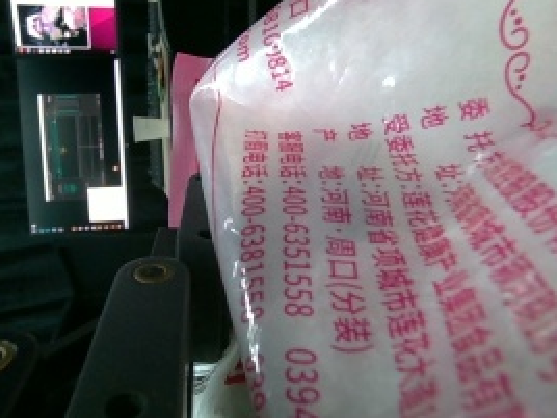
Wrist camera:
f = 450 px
In this photo, does the surface at (331, 63) lie less than 6.9 inches from the point the shot was taken from? Write 1 for yes and 0 for no.
1
Can you tell how far the surface at (82, 296) is from the camera? I need it in inches. No need to be exact.
79 inches
Distance of the surface at (9, 213) from the lens? I need it in inches. No need to be exact.
78 inches
Give the depth of the surface at (321, 36) relative to the camera. I need it in inches. No need to be exact.
4 inches
